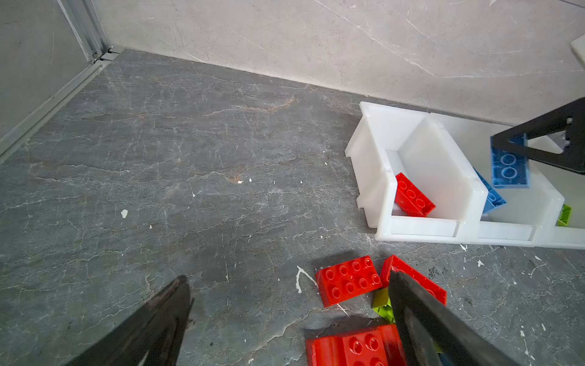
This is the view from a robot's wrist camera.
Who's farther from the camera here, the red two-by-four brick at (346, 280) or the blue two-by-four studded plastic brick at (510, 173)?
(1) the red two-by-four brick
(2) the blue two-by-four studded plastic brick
2
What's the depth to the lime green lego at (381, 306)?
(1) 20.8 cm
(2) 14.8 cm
1
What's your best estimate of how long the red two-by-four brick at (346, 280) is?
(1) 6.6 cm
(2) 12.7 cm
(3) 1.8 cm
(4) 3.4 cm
1
